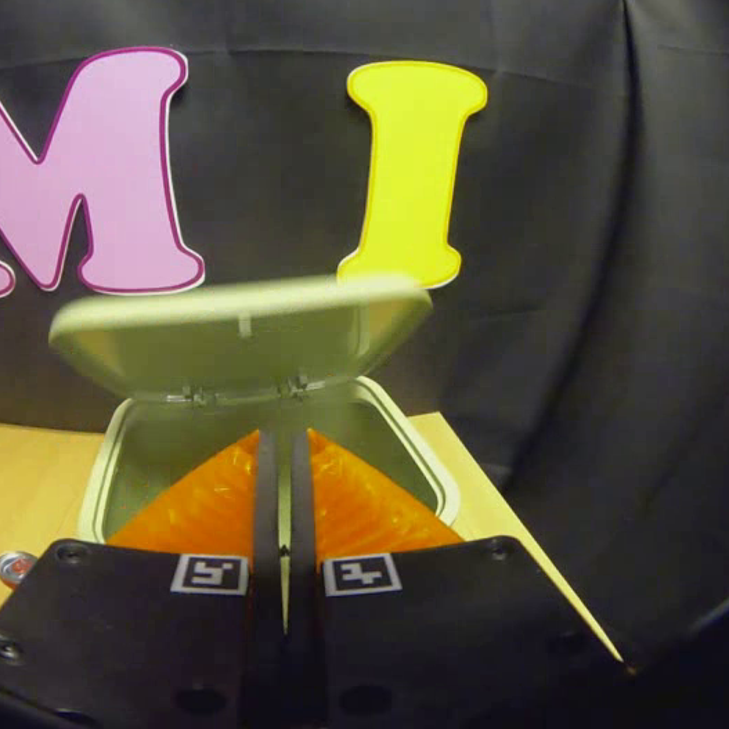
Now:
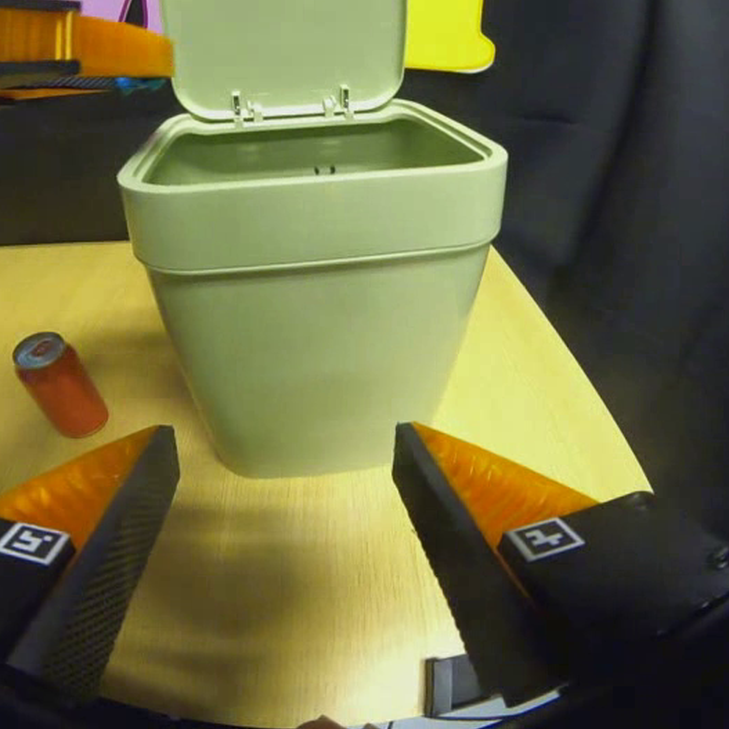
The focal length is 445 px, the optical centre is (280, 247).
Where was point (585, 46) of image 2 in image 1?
[556, 230]
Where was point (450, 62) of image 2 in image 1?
[413, 275]
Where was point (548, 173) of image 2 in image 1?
[513, 360]
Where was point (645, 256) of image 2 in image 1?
[613, 424]
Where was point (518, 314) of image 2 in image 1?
[482, 514]
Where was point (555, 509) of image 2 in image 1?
on the gripper
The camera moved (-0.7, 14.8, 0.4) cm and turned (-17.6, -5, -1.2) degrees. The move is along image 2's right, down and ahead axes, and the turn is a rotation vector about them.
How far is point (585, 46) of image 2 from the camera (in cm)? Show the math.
In image 1: (556, 230)
Lens distortion: too large to triangulate
Depth by eye ≈ 44.9 cm
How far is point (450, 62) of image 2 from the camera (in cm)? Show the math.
In image 1: (413, 275)
Lens distortion: too large to triangulate
Depth by eye ≈ 48.6 cm
